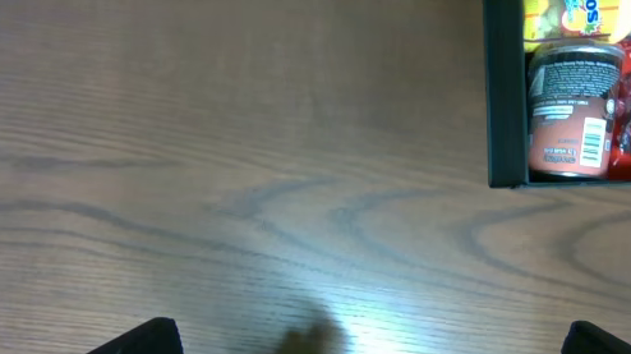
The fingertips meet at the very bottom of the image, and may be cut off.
**Question:** Report the horizontal and vertical correction that brings the gripper in line with the yellow bottle seen at (584, 7).
**Answer:** 0.171 m right and 0.062 m up

**Question:** How much more must the gripper move forward for its fingers to be level with the yellow bottle seen at (584, 7)?
**Answer:** 0.286 m

